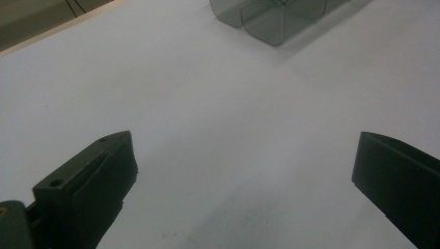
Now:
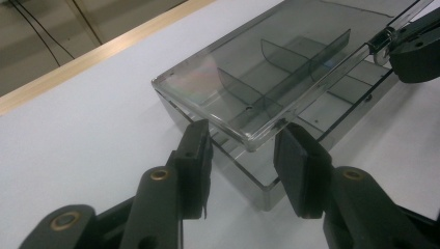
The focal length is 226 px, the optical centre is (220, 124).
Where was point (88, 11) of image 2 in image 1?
out of view
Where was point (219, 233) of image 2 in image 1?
[249, 61]
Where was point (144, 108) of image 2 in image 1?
[189, 12]
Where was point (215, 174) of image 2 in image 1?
[245, 37]
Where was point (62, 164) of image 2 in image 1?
[134, 42]
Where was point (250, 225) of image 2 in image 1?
[269, 56]
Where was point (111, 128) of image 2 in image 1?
[166, 23]
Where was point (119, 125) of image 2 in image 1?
[172, 21]
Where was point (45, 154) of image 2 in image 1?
[119, 39]
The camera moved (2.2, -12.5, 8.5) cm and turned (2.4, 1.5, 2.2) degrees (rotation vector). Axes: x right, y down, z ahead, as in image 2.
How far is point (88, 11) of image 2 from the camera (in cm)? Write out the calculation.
Same point in image 1: out of view, so can't triangulate
Estimated depth ≈ 119.7 cm
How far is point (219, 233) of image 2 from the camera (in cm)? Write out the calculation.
Same point in image 1: (249, 61)
Lens distortion: small
Without the rotation = (249, 61) rotated by (-2.4, -1.5, -2.2) degrees = (241, 70)
Parallax in y = 70 - 233 = -163 px
Pixels from centre = 70 - 124 = -54 px
Depth = (focal length * move down - pixels from centre * move ahead) / parallax = (226 * (-12.5) - (-54) * 8.5) / (-163) = (-2825 - (-459)) / (-163) = -2366 / (-163) = 14.5 cm
